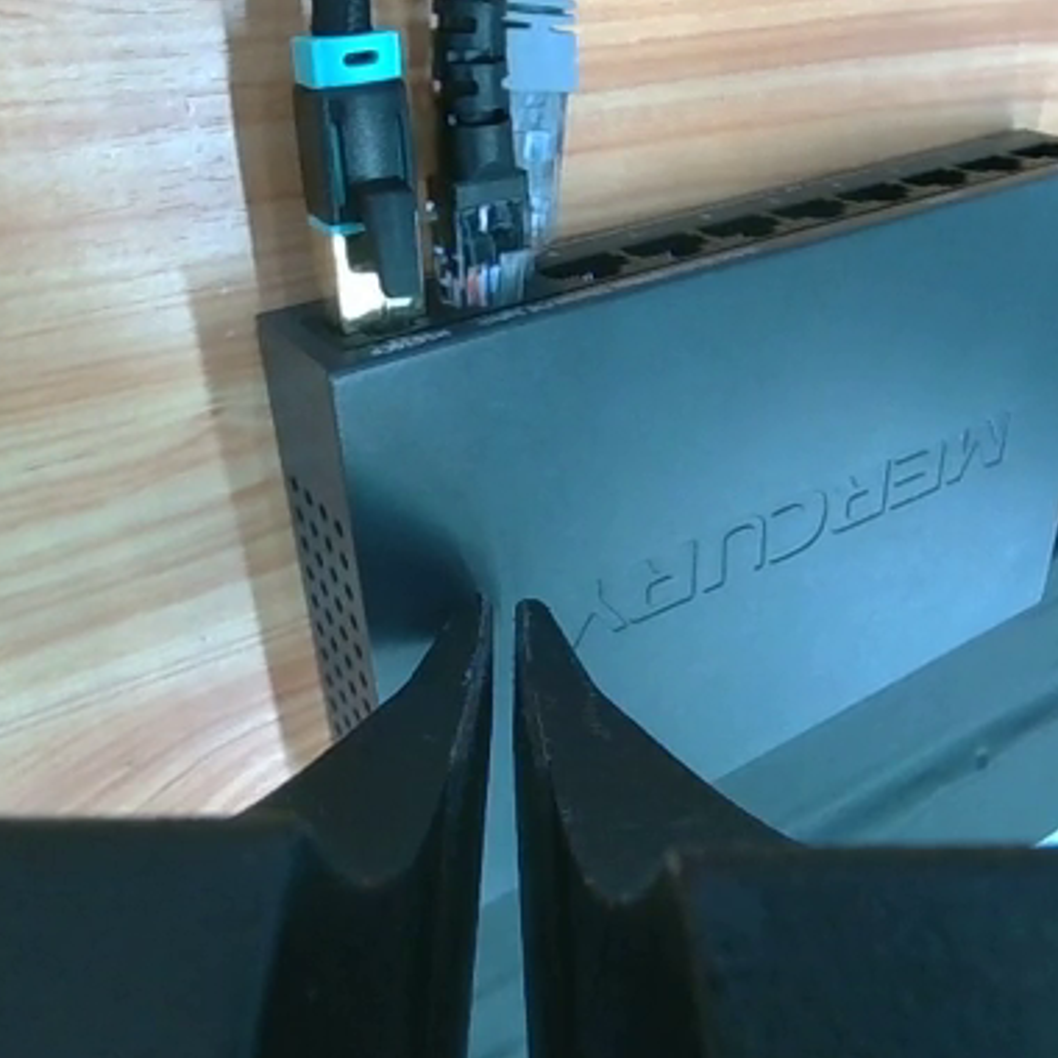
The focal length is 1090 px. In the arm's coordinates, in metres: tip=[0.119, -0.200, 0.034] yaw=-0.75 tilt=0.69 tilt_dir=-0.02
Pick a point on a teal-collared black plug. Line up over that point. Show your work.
Teal-collared black plug: at (352, 101)
Where the gripper would land: (409, 546)
Offset right in the image ≈ -0.013 m
Offset up in the image ≈ 0.068 m
Image right, in the arm's axes = (cos(yaw), sin(yaw)) = (cos(-0.75), sin(-0.75)) = (0.732, -0.682)
Image up, in the arm's axes = (-sin(yaw), cos(yaw)) = (0.682, 0.732)
Move = offset right * image right + offset up * image up = -0.013 * (0.732, -0.682) + 0.068 * (0.682, 0.732) = (0.037, 0.059) m
Target = tip + move = (0.119, -0.200) + (0.037, 0.059) = (0.156, -0.141) m
Length of the move = sqrt(0.037^2 + 0.059^2) = 0.070 m
Lined up to begin with (within 0.02 m)? 0.070 >= 0.02, so no
